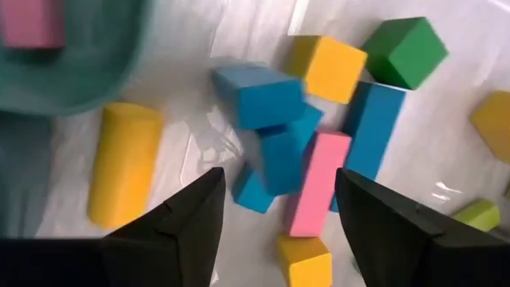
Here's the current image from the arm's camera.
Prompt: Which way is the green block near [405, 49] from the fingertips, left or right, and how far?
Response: Right by 73 millimeters.

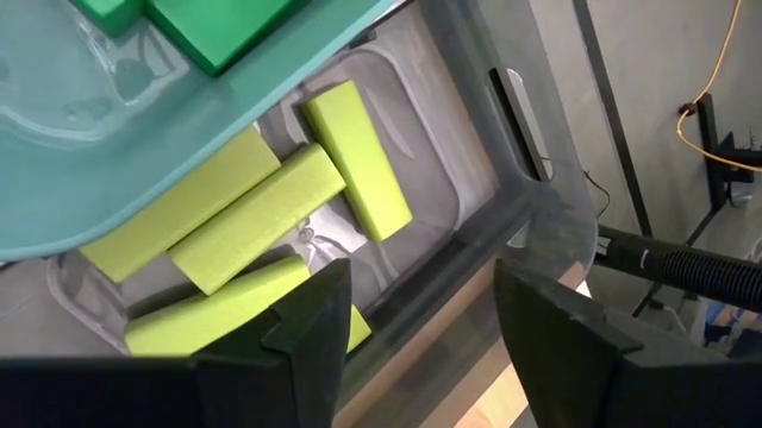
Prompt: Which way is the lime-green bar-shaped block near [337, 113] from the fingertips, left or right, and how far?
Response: Left by 31 millimeters.

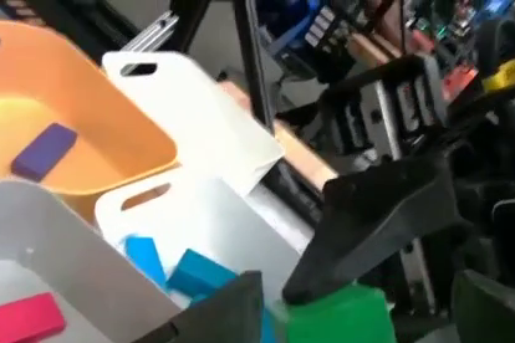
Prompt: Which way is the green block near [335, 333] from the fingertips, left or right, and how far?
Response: Left by 5 millimeters.

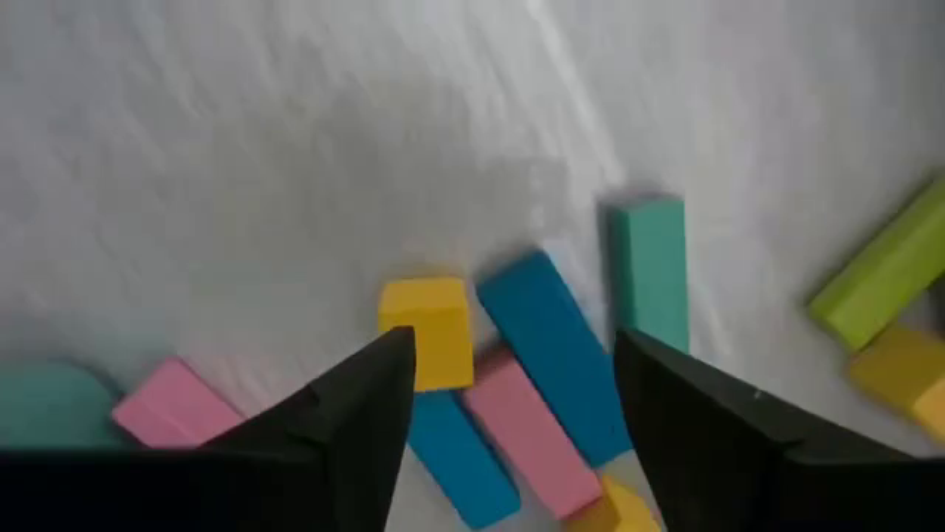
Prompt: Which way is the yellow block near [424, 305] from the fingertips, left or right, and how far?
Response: Left by 27 millimeters.

